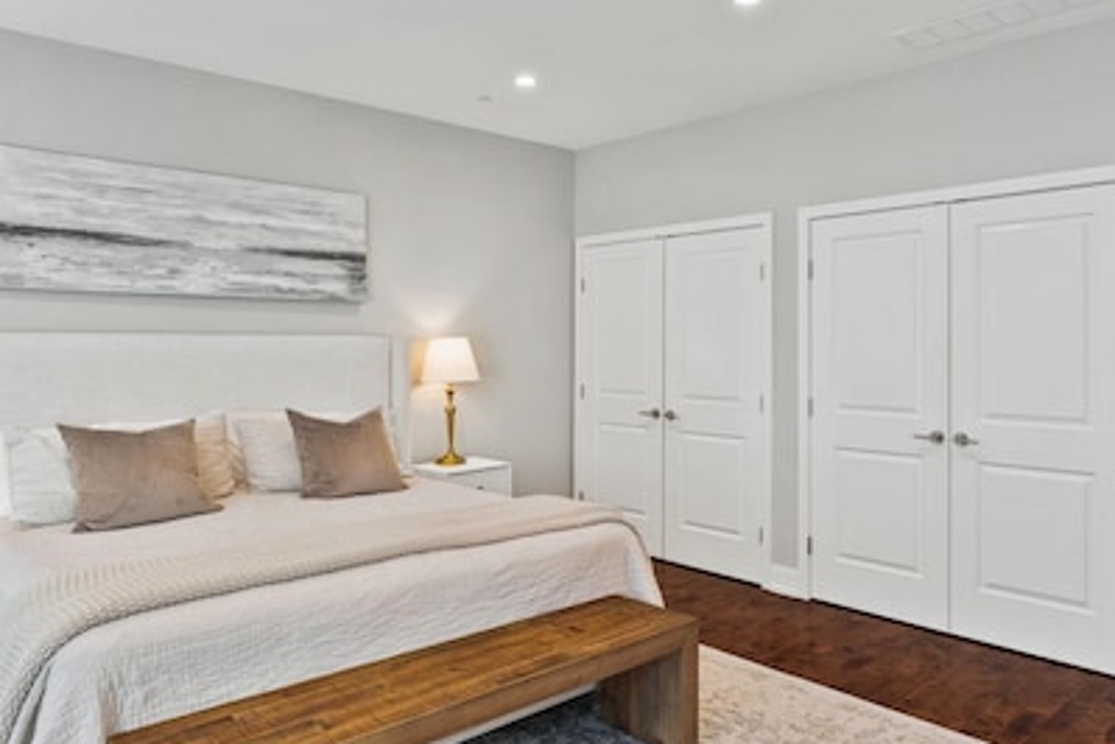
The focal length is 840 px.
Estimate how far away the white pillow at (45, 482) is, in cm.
314.7
